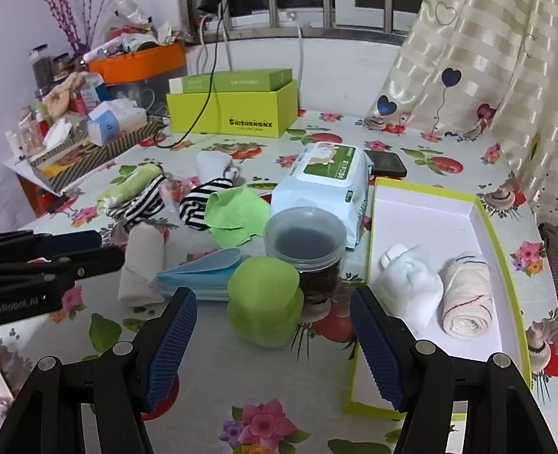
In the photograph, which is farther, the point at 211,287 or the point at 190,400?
the point at 211,287

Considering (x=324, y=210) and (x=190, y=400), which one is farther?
(x=324, y=210)

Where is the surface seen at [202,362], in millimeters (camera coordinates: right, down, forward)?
(-61, 111, 205)

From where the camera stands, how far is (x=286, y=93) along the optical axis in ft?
1.759

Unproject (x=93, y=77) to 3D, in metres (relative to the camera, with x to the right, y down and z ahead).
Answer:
(-0.552, -0.441, 0.614)

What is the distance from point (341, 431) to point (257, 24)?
80.4cm

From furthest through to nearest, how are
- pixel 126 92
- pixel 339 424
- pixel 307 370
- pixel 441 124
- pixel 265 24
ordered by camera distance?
pixel 126 92, pixel 265 24, pixel 441 124, pixel 307 370, pixel 339 424

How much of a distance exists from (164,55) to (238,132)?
34.6 cm

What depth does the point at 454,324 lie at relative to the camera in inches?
7.58

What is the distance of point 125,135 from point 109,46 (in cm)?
32.4

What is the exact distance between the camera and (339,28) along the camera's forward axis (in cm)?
51.3

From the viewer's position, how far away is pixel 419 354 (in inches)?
2.85

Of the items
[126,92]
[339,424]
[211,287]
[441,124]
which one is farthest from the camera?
[126,92]

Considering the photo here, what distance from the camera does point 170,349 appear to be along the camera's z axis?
0.083 meters

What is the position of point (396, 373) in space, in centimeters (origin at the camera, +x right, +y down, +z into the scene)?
(3.5, 4.4, 7.0)

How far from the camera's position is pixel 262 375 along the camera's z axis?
0.648 ft

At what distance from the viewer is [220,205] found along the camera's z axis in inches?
12.96

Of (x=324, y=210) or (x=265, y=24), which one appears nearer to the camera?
(x=324, y=210)

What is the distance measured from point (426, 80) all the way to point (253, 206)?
45.2 centimetres

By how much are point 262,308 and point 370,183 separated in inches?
11.47

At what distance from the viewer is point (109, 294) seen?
25.5 centimetres

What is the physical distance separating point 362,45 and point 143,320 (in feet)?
2.119

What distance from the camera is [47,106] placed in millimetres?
635
